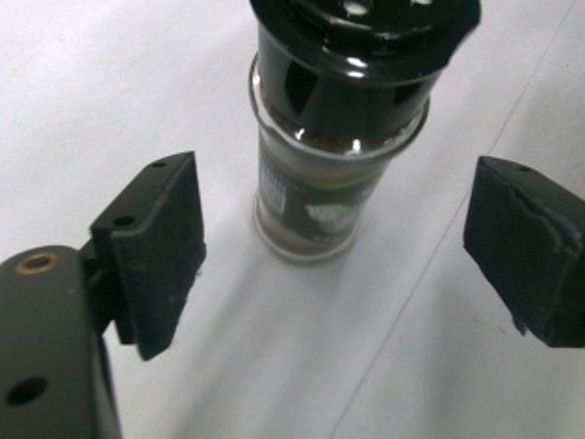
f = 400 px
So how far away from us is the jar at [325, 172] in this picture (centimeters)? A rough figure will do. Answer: 9
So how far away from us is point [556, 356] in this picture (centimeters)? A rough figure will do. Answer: 15
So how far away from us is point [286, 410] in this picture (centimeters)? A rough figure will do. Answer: 13
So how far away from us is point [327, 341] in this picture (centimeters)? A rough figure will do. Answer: 14
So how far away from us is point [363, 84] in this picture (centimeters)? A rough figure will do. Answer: 7
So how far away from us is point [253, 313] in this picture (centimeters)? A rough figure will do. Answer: 15
